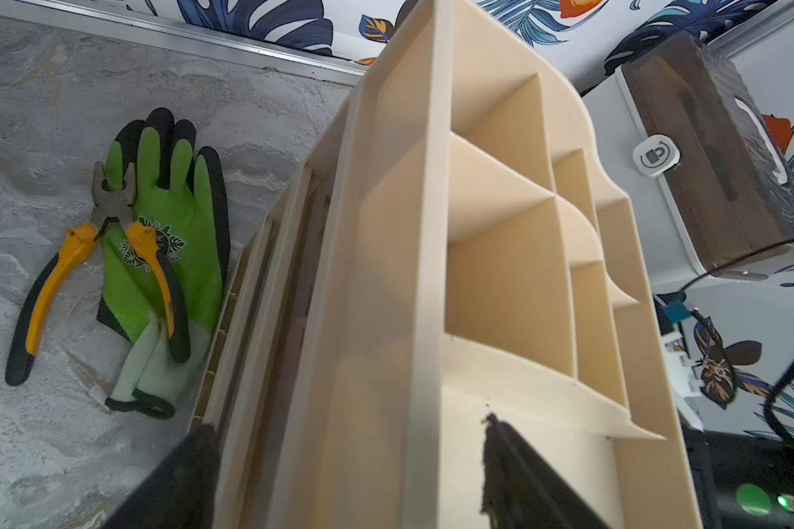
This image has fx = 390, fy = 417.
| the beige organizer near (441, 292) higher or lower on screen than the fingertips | Higher. |
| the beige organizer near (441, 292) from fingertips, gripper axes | Right 0.020 metres, up 0.034 metres and forward 0.012 metres. |
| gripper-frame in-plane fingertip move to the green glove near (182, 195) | Left 0.148 metres and down 0.042 metres. |
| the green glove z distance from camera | 0.338 metres. |
